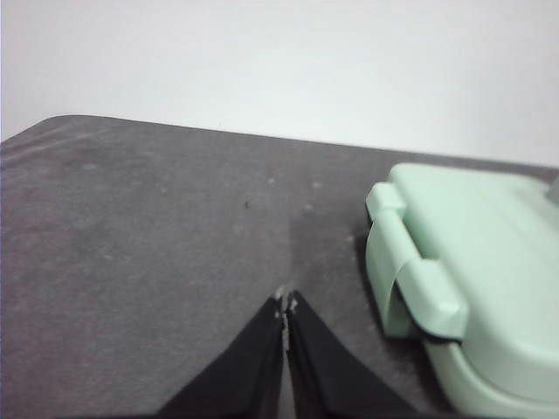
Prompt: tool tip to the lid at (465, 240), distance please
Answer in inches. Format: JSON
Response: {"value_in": 7.9}

